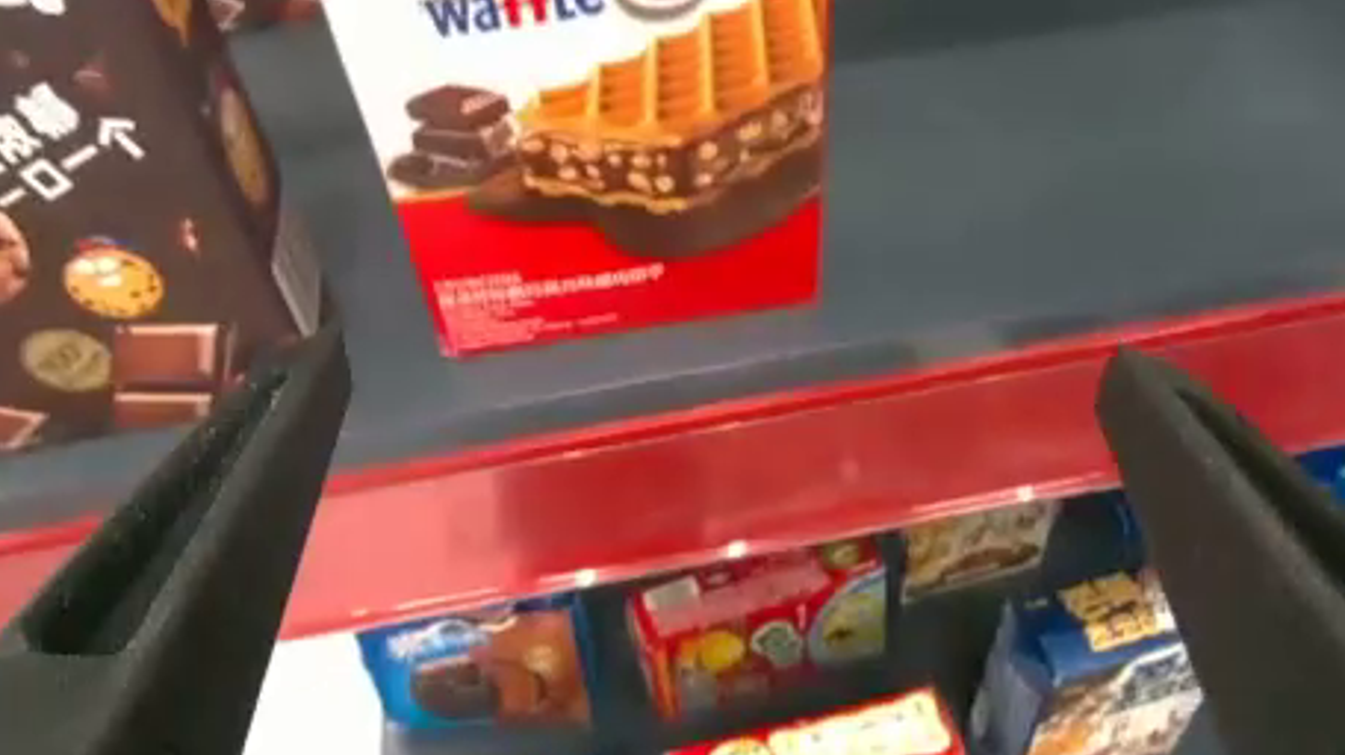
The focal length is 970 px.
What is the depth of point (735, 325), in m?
0.230
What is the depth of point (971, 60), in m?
0.300
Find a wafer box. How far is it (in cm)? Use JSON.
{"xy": [582, 28], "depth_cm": 17.6}
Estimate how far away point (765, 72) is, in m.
0.188
